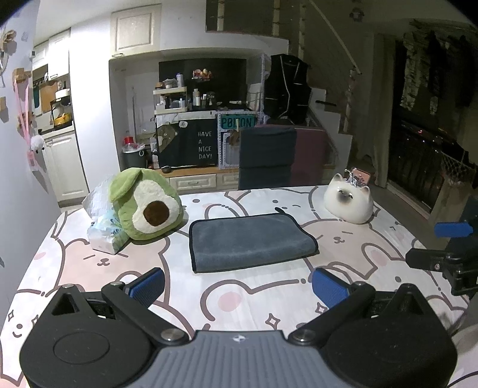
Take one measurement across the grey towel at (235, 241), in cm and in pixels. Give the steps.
True size ~ 30.1 cm
Edge pixels: (189, 249), (306, 231)
Size in the image = sqrt((306 - 189)**2 + (249 - 231)**2) = 118 px
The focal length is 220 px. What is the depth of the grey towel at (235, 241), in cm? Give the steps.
Distance from the camera = focal length * true size / size in the image = 220 * 30.1 / 118 = 56.1 cm
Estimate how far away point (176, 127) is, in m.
2.025
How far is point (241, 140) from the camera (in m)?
1.279
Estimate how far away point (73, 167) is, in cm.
187.6
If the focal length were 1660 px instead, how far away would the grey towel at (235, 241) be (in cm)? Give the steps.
Distance from the camera = focal length * true size / size in the image = 1660 * 30.1 / 118 = 423.4 cm
